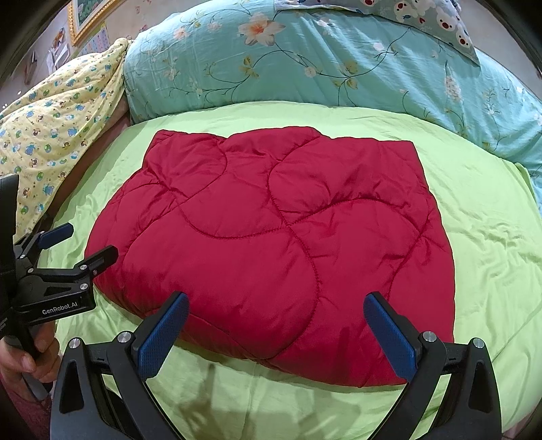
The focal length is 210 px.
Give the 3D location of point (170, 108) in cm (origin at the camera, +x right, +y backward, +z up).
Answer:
(-35.9, -56.5, 42.9)

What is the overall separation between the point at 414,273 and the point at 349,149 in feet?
0.54

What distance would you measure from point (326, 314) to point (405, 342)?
87 mm

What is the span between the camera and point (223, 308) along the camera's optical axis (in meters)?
0.15

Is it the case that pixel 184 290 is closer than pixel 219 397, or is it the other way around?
pixel 184 290

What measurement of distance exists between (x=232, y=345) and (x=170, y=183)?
21.5cm

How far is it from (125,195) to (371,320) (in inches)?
13.44

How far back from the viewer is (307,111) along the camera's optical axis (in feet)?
1.53

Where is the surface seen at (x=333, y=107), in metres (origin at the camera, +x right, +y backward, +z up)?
(0.157, -0.470, 0.333)

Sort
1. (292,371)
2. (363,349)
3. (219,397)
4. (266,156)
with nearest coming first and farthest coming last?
1. (363,349)
2. (292,371)
3. (219,397)
4. (266,156)

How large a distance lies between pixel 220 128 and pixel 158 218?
1.168 feet

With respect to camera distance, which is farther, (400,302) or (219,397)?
(219,397)

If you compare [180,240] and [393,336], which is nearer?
[393,336]

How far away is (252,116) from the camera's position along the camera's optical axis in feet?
1.59

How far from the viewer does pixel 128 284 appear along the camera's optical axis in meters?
0.18

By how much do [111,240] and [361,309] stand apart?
292 millimetres

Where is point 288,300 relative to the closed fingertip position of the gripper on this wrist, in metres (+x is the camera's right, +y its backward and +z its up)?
(0.010, -0.024, -0.015)

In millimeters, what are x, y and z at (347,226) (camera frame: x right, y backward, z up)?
(67, -184, 6)

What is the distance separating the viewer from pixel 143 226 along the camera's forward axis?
0.699 ft

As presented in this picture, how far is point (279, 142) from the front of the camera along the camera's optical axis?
261mm

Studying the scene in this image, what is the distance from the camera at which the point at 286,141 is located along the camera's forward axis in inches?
10.27

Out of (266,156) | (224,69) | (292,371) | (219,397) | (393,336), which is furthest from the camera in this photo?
(224,69)

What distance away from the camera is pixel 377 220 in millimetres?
186

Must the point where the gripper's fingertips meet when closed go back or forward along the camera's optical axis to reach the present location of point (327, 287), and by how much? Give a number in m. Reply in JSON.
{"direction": "forward", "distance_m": 0.027}

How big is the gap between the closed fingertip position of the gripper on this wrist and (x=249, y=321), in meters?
0.04

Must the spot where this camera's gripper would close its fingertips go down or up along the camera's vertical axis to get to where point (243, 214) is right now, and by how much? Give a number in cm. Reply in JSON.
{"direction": "up", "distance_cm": 5.4}

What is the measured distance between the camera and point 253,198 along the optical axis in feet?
0.70
